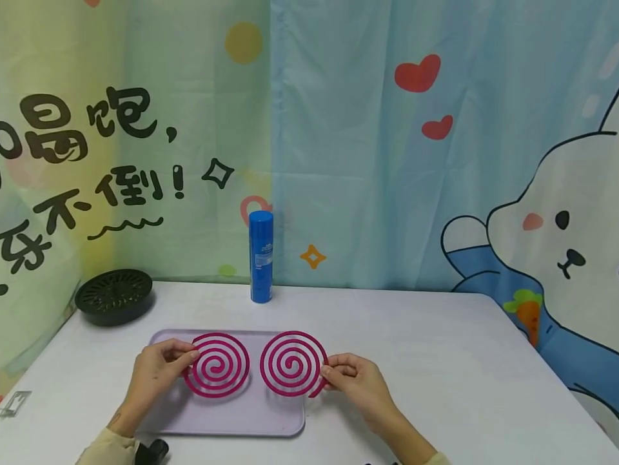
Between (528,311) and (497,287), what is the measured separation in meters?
0.081

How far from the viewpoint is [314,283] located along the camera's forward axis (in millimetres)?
825

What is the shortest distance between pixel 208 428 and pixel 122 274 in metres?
0.428

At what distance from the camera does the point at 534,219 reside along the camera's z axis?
27.54 inches

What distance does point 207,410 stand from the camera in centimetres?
50.8

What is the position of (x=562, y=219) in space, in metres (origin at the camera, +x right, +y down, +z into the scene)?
(0.475, -0.027, 0.677)

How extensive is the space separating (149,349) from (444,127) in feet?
2.245

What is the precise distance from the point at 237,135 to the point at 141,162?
0.704ft

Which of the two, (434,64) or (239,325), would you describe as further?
(239,325)

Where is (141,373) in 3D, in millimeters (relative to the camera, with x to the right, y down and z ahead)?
(-248, 234, 443)

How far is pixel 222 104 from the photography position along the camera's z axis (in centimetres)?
57.1

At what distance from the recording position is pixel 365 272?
2.661 feet

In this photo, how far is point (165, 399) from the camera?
0.506 m

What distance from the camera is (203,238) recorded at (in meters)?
0.753

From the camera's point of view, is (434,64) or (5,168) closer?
(5,168)

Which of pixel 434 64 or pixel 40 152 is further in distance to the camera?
pixel 434 64

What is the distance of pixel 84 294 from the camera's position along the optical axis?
0.647 metres

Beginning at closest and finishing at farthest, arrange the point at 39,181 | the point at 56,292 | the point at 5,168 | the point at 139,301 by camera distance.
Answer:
the point at 5,168
the point at 39,181
the point at 56,292
the point at 139,301

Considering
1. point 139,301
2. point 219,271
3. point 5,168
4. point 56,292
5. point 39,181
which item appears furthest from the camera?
point 219,271

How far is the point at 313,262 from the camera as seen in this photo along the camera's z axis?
0.791 metres

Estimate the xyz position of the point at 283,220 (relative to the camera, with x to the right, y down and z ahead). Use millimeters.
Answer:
(-61, -29, 720)

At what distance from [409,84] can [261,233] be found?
0.404m

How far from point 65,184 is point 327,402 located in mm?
650
